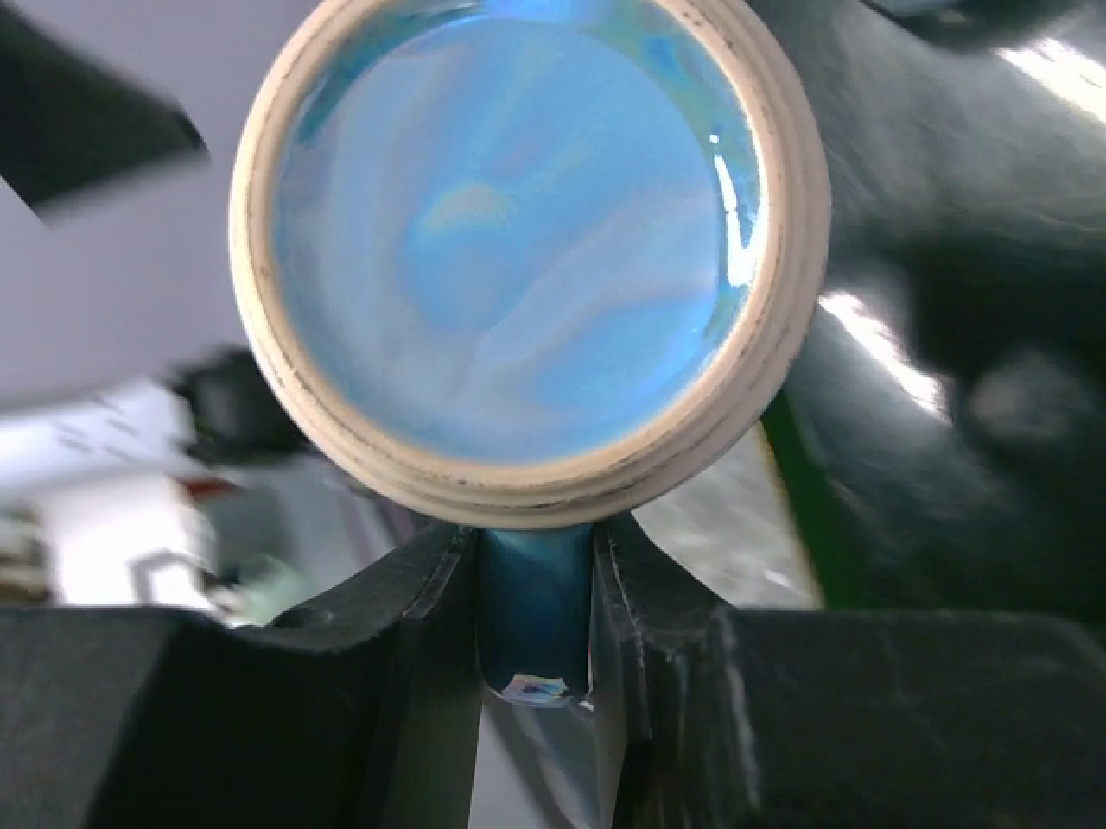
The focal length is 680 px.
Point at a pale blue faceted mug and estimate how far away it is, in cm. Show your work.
Location: (531, 225)
Edge pixels: (256, 352), (794, 352)
Apparent size = 794 - 256 = 538 px
Actual size ≈ 7.0 cm
Distance from the camera = focal length · actual size / apparent size = 680 · 7.0 / 538 = 8.8 cm
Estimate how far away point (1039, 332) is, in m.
0.219
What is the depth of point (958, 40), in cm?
22.5
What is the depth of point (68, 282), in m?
0.674
